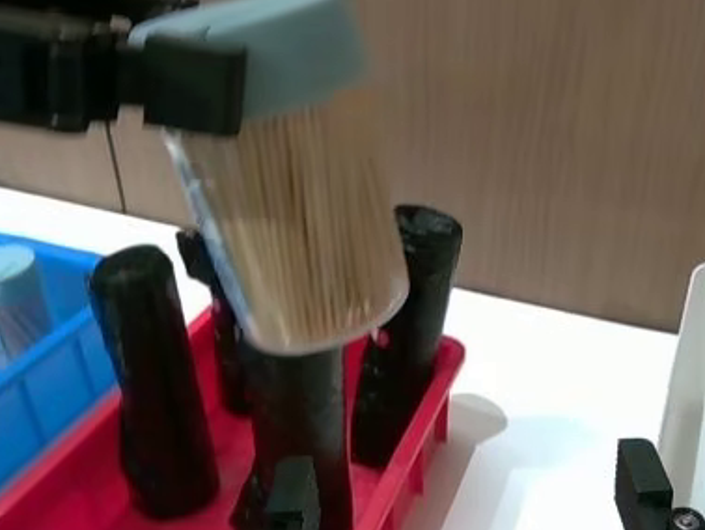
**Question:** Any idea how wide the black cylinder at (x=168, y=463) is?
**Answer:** Maybe 3.8cm.

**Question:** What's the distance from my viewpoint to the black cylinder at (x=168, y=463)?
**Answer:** 40.6cm or so.

